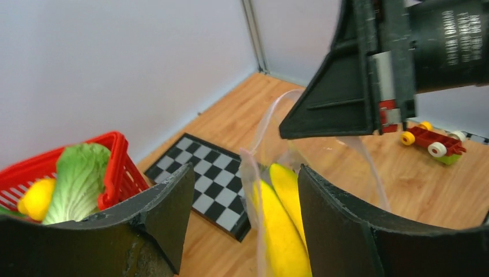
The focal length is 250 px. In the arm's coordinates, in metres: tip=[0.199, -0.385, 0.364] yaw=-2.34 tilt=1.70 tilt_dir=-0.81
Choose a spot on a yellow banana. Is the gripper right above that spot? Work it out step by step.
Yellow banana: at (282, 175)
Going straight down, the gripper lands: below the image
Error right in the image ≈ 0.013 m
Error up in the image ≈ 0.071 m
Image right, in the arm's axes = (cos(yaw), sin(yaw)) = (cos(-2.34), sin(-2.34)) = (-0.696, -0.718)
Image up, in the arm's axes = (-sin(yaw), cos(yaw)) = (0.718, -0.696)
Move = error right × image right + error up × image up = 0.013 × (-0.696, -0.718) + 0.071 × (0.718, -0.696) = (0.042, -0.059) m
Target = tip + move = (0.199, -0.385) + (0.042, -0.059) = (0.241, -0.444) m
Distance to move = √(0.042² + (-0.059)²) = 0.072 m
Lined up (within 0.02 m)? 0.072 ≥ 0.02, so no
